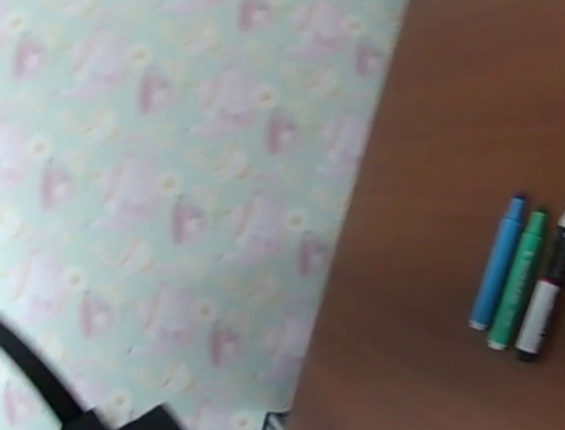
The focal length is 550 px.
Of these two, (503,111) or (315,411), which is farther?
(315,411)

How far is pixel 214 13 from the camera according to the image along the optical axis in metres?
0.750

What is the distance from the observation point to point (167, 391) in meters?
0.762

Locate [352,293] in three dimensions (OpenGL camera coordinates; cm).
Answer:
(8.7, -9.9, -67.6)

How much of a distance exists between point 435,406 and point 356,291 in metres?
0.224

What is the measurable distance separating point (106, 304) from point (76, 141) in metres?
0.227

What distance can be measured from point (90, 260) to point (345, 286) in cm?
35.1

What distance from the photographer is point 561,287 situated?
1.219ft

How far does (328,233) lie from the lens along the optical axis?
2.703 feet

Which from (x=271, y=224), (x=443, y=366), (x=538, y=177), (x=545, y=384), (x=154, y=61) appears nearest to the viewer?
(x=545, y=384)

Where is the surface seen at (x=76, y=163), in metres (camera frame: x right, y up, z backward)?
(-0.285, 0.074, -0.707)

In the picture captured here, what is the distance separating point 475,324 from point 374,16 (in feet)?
1.869

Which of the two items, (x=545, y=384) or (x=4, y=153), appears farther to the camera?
(x=4, y=153)

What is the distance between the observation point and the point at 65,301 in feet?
2.334

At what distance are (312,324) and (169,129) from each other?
338 millimetres

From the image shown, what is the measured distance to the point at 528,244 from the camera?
1.319 feet

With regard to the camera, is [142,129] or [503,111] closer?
[503,111]

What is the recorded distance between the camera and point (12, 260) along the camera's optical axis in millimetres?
685

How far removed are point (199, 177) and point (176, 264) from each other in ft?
0.408

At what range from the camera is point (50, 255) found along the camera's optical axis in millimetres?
702

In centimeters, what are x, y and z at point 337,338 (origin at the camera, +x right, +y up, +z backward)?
(6.8, -15.7, -68.1)

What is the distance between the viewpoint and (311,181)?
0.812 metres

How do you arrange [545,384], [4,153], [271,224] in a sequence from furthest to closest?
[271,224] > [4,153] > [545,384]
